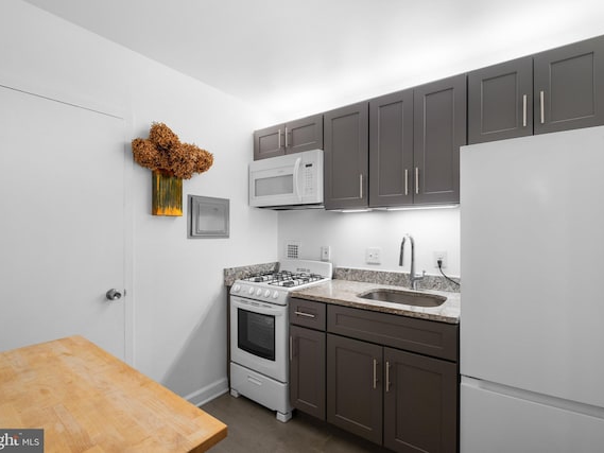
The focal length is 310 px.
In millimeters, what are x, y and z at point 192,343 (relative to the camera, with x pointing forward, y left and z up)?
(2410, 837, -896)

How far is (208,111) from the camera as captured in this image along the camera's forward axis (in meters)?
2.51

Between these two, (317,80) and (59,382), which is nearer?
(59,382)

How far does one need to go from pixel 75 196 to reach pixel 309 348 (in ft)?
5.48

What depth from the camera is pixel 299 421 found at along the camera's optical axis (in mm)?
2181

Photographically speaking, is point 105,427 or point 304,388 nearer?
point 105,427

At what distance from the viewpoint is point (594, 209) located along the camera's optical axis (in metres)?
1.18

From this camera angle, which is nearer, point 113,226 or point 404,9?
point 404,9

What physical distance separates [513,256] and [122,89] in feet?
7.85

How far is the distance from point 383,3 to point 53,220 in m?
2.08

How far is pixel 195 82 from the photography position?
2.43m

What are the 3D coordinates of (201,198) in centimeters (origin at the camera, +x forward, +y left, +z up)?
(244, 78, 21)

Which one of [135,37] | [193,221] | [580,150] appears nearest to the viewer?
[580,150]

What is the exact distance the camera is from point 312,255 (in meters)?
2.88

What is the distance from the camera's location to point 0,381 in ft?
3.08

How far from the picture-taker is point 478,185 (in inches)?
56.5

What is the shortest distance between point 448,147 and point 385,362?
131 centimetres

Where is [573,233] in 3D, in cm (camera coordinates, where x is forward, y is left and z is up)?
(121, -109, -3)

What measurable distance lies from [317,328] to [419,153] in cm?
130

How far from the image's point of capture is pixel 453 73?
222 cm

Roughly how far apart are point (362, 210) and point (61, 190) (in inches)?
78.1

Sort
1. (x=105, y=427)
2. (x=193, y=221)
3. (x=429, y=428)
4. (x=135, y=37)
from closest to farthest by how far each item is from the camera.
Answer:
(x=105, y=427)
(x=429, y=428)
(x=135, y=37)
(x=193, y=221)

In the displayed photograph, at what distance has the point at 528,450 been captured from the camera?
1.30m
